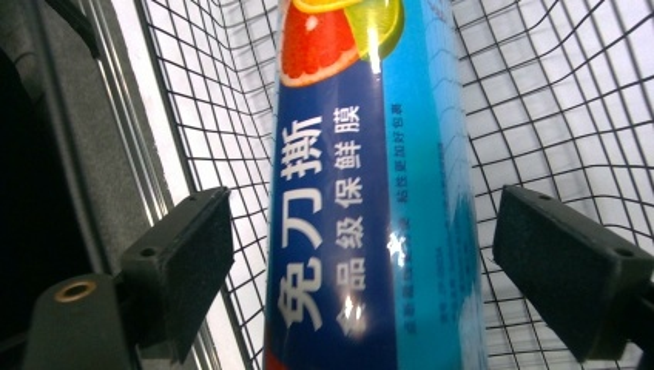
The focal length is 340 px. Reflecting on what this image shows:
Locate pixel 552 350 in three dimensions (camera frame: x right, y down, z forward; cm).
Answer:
(10.5, 7.7, 15.4)

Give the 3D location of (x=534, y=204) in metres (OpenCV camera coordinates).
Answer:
(0.051, 0.005, 0.081)

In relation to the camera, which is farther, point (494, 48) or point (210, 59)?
point (210, 59)

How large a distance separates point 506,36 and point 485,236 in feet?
0.307

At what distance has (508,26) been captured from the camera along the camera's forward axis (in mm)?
151

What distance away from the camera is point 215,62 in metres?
0.197

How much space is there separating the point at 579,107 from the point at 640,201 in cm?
4.7

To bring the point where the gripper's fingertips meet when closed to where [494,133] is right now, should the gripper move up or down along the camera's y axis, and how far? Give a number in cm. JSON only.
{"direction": "up", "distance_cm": 3.2}

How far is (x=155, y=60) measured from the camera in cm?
12.8

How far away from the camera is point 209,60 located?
7.73 inches

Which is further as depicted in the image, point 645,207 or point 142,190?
point 142,190

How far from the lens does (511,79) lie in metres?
0.152

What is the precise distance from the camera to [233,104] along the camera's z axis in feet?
0.646

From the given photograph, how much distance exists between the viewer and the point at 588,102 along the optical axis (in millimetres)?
130

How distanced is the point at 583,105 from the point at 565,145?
1.8cm

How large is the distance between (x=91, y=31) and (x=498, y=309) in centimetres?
136.1

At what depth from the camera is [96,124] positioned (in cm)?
111.6

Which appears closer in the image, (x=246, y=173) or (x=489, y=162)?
(x=489, y=162)

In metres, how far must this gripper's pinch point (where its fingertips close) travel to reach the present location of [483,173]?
0.080

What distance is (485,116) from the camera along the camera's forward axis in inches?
6.16

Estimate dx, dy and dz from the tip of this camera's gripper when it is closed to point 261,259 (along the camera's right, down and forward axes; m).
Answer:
(-0.049, 0.037, 0.086)

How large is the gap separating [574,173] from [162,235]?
0.540 ft

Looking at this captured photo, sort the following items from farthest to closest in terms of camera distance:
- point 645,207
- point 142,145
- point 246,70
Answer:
point 142,145 > point 246,70 > point 645,207

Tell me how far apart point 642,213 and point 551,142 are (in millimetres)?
46

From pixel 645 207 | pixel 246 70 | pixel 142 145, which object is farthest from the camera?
pixel 142 145

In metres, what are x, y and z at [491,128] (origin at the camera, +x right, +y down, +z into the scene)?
(0.077, -0.027, 0.156)

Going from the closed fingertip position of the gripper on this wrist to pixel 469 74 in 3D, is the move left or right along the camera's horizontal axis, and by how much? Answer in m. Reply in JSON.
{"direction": "right", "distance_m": 0.058}
